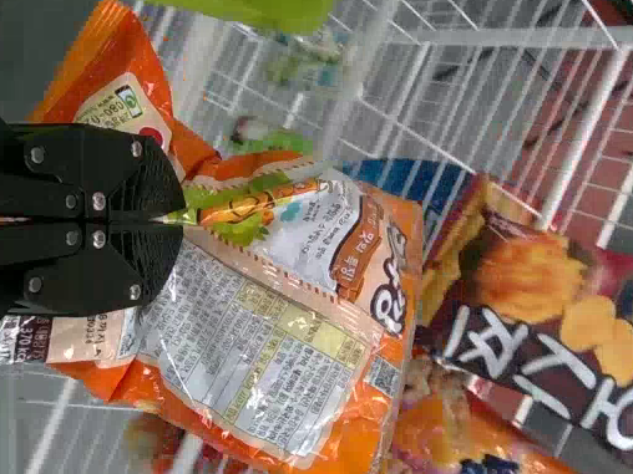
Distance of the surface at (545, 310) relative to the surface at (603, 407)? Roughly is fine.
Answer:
Approximately 7 cm.
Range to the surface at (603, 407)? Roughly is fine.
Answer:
Approximately 32 cm.
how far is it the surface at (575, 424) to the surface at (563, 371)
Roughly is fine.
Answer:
Approximately 4 cm.
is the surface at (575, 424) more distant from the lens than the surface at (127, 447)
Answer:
No.
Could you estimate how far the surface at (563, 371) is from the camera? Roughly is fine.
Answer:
Approximately 32 cm.
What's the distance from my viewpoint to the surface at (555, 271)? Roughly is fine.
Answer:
Approximately 32 cm.
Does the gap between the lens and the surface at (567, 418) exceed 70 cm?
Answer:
No.
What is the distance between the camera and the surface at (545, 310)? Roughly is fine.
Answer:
Approximately 32 cm.
